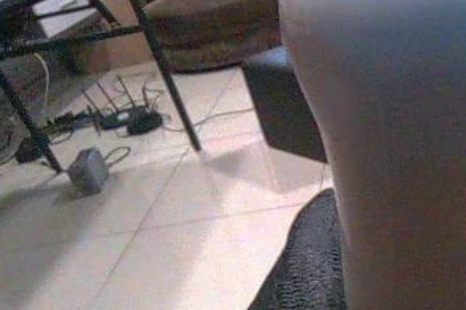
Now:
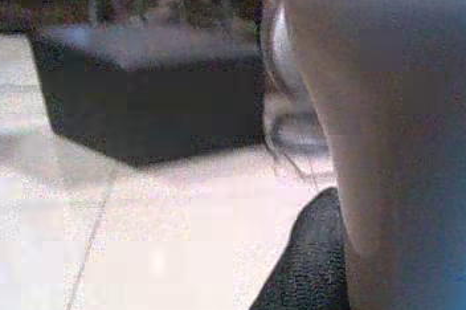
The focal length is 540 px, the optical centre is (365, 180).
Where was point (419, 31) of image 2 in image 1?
moved
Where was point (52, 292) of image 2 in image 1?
hidden
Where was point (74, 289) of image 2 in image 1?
hidden
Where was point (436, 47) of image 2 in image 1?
moved
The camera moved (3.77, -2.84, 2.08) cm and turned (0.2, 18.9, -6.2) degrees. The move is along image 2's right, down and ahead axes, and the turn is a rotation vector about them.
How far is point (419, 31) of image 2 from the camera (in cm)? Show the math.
Same point in image 1: it moved, so can't triangulate
Depth by eye ≈ 6.2 cm
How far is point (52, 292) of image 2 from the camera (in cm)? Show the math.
Same point in image 1: hidden, so can't triangulate
Depth by eye ≈ 97.6 cm
